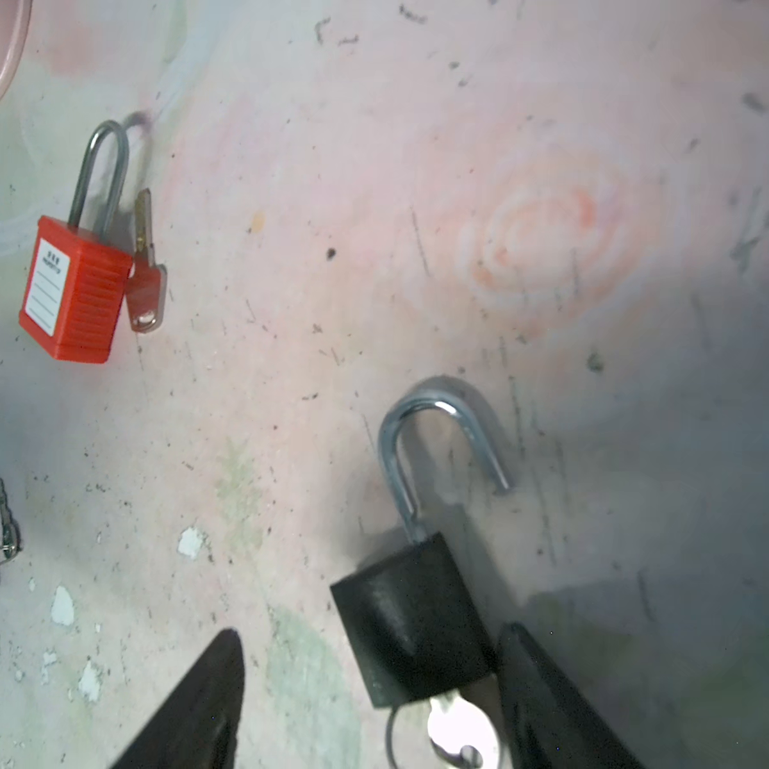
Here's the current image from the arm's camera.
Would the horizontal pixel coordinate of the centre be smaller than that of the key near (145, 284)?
no
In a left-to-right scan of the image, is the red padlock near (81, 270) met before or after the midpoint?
before
